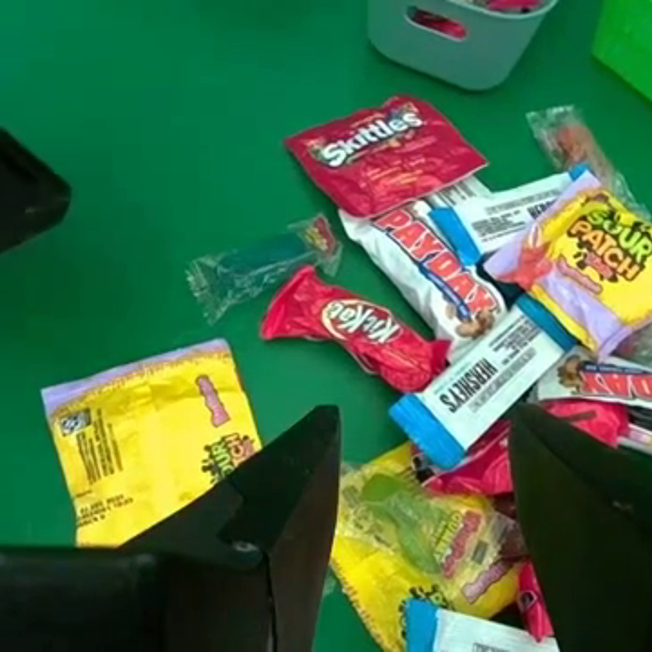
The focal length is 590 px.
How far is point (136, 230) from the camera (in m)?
0.285
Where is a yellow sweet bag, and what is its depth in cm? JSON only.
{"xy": [600, 263], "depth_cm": 26.8}
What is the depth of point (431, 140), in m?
0.309
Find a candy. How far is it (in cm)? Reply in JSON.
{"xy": [317, 310], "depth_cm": 25.9}
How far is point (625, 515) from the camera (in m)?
0.065
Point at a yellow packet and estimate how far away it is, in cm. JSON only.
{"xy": [153, 424], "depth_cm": 24.3}
